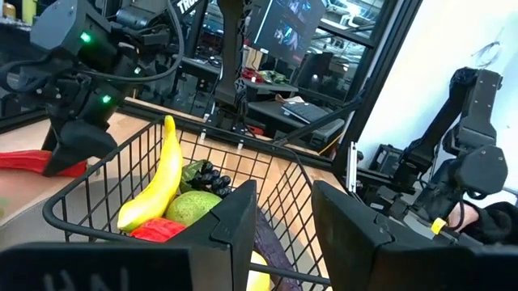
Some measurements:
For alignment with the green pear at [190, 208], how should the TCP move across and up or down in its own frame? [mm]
Jog 95 millimeters left and 118 millimeters down.
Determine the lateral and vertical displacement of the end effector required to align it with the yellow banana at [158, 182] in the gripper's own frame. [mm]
Move the gripper 132 millimeters left and 88 millimeters down.
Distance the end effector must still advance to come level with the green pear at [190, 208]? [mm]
171 millimeters along the approach axis.
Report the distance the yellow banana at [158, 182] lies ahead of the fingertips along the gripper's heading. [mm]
178 millimeters or so.
